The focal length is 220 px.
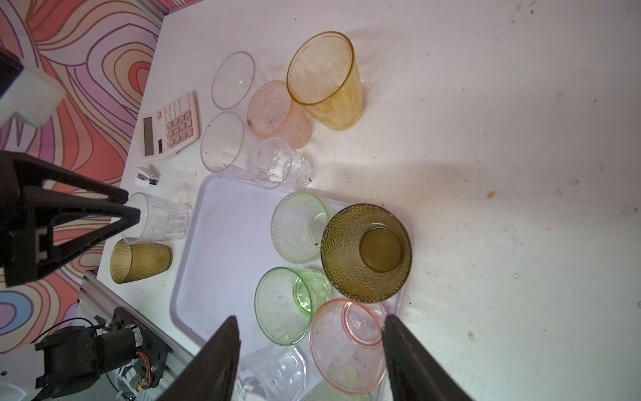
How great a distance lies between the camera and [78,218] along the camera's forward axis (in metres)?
0.198

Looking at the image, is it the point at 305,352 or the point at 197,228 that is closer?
the point at 305,352

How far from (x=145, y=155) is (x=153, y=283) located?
0.853ft

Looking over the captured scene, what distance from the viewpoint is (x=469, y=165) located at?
0.814 ft

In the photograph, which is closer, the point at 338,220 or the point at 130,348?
the point at 338,220

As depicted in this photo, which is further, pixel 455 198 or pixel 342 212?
pixel 455 198

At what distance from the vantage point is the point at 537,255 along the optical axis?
0.695ft

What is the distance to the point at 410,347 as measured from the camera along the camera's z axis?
0.237 feet

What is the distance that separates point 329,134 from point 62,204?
28.8 centimetres

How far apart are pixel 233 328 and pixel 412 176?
10.02 inches

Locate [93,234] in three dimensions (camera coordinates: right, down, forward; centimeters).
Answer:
(-18.9, 2.8, 19.9)

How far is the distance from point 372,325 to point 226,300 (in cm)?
23.7

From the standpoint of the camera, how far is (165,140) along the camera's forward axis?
1.614 feet

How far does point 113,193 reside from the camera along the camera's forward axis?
220 millimetres

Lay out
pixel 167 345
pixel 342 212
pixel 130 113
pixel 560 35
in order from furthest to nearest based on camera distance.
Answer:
1. pixel 130 113
2. pixel 167 345
3. pixel 560 35
4. pixel 342 212

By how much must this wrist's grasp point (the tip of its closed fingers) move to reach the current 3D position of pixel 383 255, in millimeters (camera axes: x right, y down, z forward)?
(91, 11, 173)

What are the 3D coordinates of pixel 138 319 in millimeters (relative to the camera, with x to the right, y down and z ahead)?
(-356, 234, 471)

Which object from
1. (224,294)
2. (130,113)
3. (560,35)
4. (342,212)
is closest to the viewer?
(342,212)

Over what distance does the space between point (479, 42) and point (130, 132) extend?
2.701 ft

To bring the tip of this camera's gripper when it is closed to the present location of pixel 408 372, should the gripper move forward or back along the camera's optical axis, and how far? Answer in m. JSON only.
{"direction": "back", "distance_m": 0.023}

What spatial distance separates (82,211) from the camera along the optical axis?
0.178 metres

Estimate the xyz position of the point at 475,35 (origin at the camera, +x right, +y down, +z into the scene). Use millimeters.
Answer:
(200, -184, 266)

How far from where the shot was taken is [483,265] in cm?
22.8

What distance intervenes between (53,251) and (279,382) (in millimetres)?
286

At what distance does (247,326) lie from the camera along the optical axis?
345mm

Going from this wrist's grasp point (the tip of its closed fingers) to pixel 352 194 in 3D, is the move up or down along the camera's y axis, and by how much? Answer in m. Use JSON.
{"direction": "up", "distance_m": 0.058}

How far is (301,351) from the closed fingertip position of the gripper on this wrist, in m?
0.249
